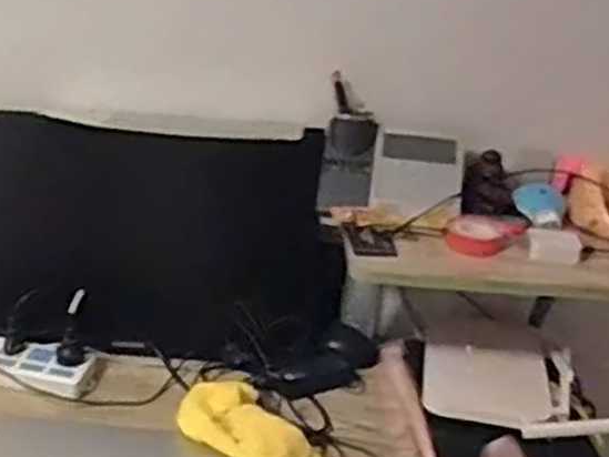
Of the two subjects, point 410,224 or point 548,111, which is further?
point 548,111

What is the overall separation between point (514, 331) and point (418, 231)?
0.248 meters

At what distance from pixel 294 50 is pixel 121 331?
0.428 metres

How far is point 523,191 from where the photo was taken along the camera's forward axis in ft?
3.635

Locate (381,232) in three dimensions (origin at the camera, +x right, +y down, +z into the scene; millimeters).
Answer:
(90, 5, 1064)

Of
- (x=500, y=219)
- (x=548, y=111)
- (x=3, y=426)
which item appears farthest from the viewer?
(x=548, y=111)

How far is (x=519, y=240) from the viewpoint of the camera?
1048mm

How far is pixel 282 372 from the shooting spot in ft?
3.750

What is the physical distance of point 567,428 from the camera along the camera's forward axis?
1002 millimetres

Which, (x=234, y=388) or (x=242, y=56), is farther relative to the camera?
(x=242, y=56)

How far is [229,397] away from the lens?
100.3 cm

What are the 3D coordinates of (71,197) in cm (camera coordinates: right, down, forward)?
(-30.2, -4.0, 109.9)

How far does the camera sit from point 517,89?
3.942 ft

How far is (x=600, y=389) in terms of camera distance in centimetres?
116.6

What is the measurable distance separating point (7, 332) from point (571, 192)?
0.733 m

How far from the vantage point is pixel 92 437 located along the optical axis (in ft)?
3.246

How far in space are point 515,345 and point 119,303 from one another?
534 millimetres

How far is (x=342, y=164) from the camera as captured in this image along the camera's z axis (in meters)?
1.116

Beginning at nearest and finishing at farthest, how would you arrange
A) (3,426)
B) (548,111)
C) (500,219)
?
(3,426), (500,219), (548,111)

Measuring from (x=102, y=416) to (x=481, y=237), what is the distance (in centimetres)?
49.5

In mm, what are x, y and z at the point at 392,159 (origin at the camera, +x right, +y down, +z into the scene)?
(106, -86, 1110)

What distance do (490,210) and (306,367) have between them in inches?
12.08

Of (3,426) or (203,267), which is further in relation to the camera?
(203,267)
